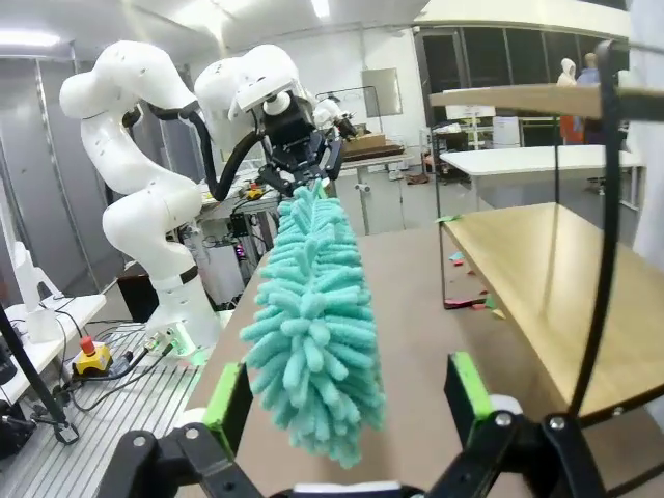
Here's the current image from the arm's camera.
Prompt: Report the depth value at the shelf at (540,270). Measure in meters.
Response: It's 0.345 m away.

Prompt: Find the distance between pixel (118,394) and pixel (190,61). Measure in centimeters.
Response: approx 569.9 cm

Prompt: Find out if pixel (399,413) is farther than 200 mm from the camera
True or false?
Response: True.

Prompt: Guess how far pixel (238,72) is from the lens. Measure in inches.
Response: The depth is 20.4 in.

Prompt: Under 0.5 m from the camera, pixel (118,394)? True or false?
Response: False.

